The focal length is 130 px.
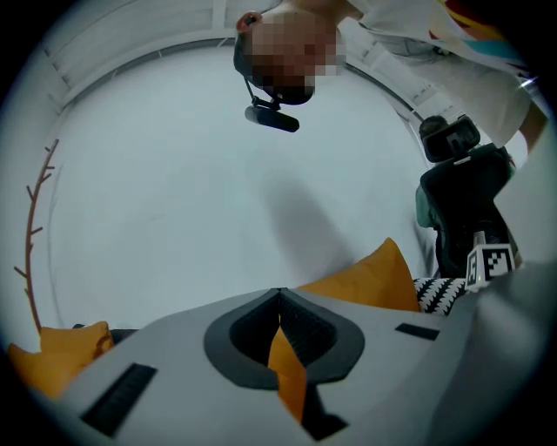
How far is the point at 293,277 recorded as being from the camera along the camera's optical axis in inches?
17.46

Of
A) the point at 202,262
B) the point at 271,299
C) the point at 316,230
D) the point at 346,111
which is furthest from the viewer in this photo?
the point at 346,111

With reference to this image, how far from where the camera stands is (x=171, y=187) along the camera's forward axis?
1.300ft

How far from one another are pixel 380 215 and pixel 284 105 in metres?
0.773

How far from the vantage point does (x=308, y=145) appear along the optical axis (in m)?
0.555

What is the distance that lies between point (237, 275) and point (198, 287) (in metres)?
0.137

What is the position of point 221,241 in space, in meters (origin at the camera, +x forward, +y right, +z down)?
(0.417, -0.188, 0.059)

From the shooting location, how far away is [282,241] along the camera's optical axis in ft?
1.496

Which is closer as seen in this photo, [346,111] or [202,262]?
[202,262]

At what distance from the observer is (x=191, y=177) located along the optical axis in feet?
1.380

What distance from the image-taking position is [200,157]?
437 mm

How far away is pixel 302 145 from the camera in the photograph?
546 millimetres

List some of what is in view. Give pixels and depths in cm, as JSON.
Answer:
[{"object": "pale wall", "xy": [175, 200], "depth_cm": 39.5}]

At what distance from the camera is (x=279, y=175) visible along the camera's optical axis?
0.497 metres

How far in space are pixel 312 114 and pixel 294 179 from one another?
475mm

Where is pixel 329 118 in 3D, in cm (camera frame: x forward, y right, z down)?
(63.5, 31.0, -63.3)

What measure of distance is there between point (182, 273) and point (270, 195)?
1.355 ft

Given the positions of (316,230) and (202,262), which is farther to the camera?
(316,230)
